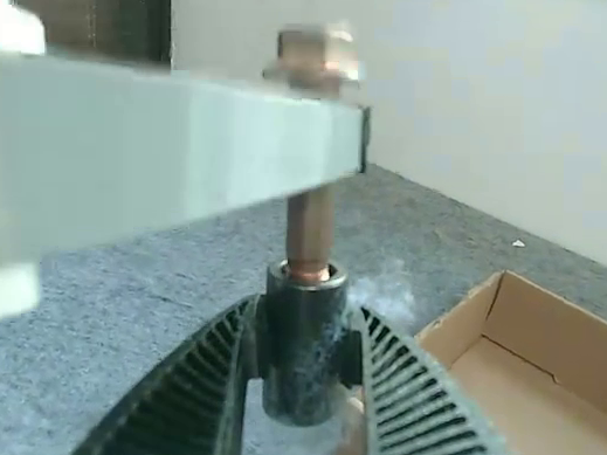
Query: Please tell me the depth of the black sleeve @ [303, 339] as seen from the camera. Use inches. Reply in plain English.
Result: The depth of the black sleeve @ [303, 339] is 4.3 inches.
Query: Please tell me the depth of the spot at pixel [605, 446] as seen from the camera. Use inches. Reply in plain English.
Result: The depth of the spot at pixel [605, 446] is 10.5 inches.
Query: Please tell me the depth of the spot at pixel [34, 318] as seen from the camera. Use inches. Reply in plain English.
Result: The depth of the spot at pixel [34, 318] is 12.2 inches.
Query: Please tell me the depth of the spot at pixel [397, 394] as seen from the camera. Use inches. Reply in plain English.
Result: The depth of the spot at pixel [397, 394] is 3.6 inches.
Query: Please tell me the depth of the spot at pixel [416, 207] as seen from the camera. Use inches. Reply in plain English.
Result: The depth of the spot at pixel [416, 207] is 18.9 inches.
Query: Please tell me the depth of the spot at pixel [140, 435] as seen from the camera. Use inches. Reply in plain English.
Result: The depth of the spot at pixel [140, 435] is 3.3 inches.
